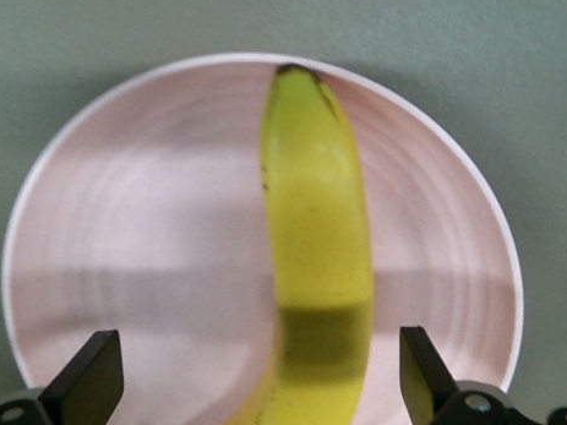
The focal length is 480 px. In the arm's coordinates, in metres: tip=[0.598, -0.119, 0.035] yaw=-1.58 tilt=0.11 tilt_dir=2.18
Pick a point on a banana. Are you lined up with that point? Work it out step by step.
Banana: at (294, 418)
Where the gripper would land: (274, 298)
Gap right in the image ≈ 0.010 m
Gap up in the image ≈ -0.033 m
Image right, in the arm's axes = (cos(yaw), sin(yaw)) = (cos(-1.58), sin(-1.58)) = (-0.009, -1.000)
Image up, in the arm's axes = (-sin(yaw), cos(yaw)) = (1.000, -0.009)
Move = gap right × image right + gap up × image up = 0.010 × (-0.009, -1.000) + (-0.033) × (1.000, -0.009) = (-0.033, -0.010) m
New position = tip + move = (0.598, -0.119) + (-0.033, -0.010) = (0.565, -0.129) m
Distance to move = √((-0.033)² + (-0.010)²) = 0.034 m
Lined up (within 0.02 m)? 0.034 ≥ 0.02, so no
